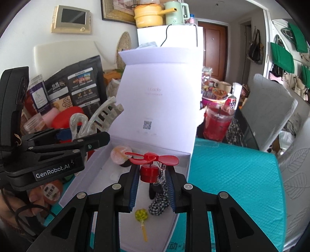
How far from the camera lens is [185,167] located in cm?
27.5

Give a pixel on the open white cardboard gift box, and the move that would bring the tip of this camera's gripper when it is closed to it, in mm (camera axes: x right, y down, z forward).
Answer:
(93, 170), offset (-150, 60, 135)

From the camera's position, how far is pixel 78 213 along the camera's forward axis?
4.5 centimetres

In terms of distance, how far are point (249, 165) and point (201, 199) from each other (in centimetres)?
29.7

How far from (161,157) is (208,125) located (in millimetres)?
275

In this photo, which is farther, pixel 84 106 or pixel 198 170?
pixel 84 106

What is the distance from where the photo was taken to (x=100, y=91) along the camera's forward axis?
334mm

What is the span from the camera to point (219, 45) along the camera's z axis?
7.862 ft

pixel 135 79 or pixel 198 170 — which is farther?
pixel 135 79

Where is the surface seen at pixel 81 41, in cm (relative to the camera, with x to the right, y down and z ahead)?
(-33.9, -43.5, 37.1)

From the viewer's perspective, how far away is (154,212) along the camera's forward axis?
0.181m

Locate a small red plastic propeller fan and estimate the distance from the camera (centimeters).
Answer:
[151, 160], 10.3 centimeters

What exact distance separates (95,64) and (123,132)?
0.228m

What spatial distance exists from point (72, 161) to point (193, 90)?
0.264 meters

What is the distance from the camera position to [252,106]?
0.570 m

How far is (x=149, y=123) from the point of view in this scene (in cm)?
27.6

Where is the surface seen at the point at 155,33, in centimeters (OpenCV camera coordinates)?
(2.9, -73.6, 67.0)

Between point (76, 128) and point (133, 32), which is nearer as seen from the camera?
point (76, 128)

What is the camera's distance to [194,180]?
0.817 ft
